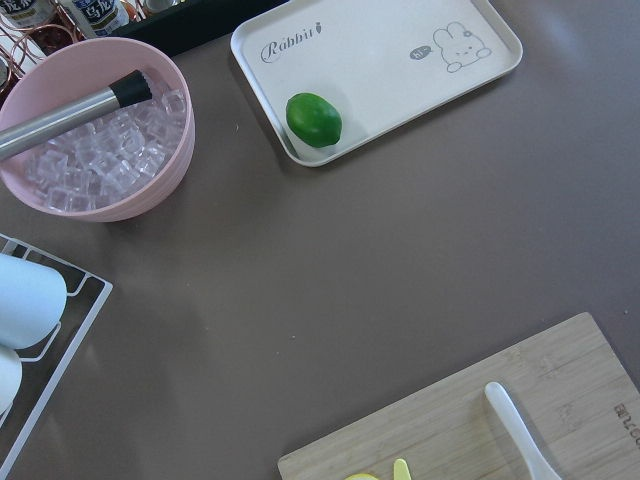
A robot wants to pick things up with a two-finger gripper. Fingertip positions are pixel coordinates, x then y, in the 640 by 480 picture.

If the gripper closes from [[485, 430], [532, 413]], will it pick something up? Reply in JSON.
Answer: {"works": true}

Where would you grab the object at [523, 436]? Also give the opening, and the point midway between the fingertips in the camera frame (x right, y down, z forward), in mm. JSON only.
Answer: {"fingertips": [[492, 432], [527, 413]], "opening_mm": 37, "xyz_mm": [170, 162, 417]}

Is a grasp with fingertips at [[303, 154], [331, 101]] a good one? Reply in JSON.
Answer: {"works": true}

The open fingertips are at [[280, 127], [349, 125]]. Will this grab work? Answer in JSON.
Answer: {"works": true}

